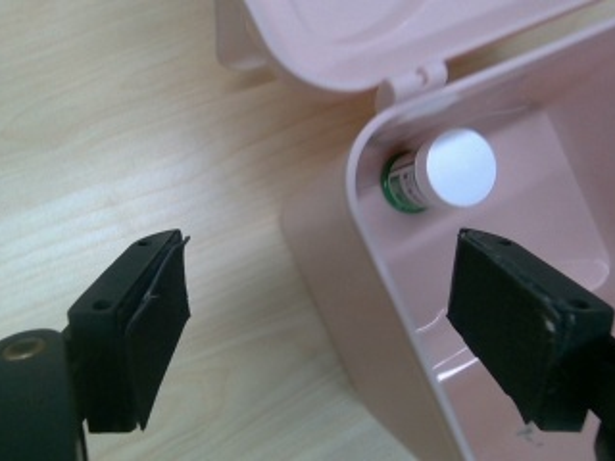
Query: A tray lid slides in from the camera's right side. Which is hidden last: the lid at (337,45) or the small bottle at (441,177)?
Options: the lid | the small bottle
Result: the lid
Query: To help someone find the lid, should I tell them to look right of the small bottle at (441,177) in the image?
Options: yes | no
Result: no
